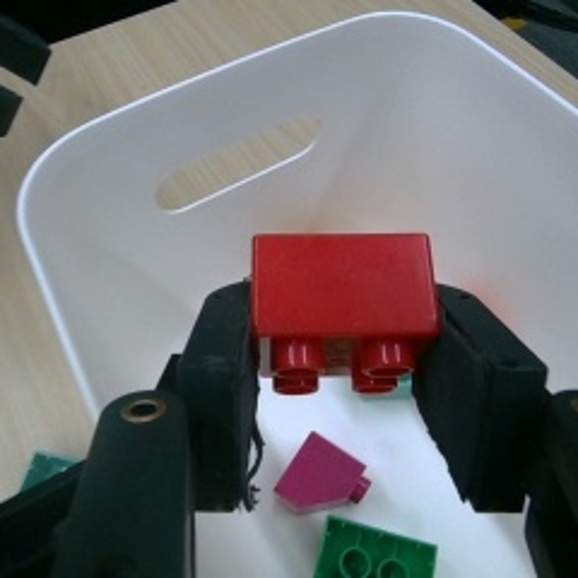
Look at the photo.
<question>Under the rule 'ignore the green block @ (367, 552) unless it is the nearer of it and the red block @ (345, 311) to the lens', is the green block @ (367, 552) ignored?</question>
<answer>yes</answer>
<question>When painting this scene from back to front, would the green block @ (367, 552) be painted before the red block @ (345, 311)?</question>
<answer>yes</answer>
